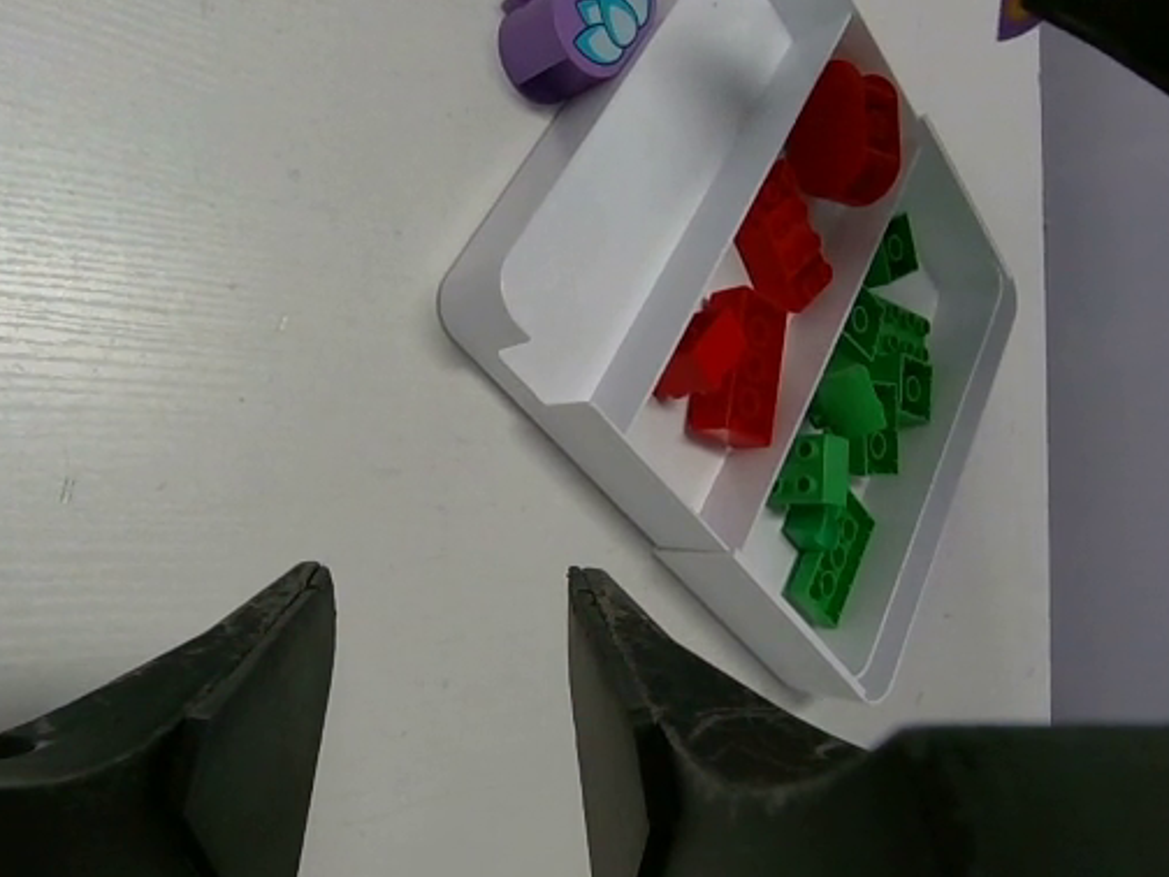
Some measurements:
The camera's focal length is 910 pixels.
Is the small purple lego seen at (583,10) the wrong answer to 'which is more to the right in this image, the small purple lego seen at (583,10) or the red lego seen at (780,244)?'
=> yes
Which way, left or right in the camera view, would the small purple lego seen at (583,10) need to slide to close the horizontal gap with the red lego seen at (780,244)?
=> right
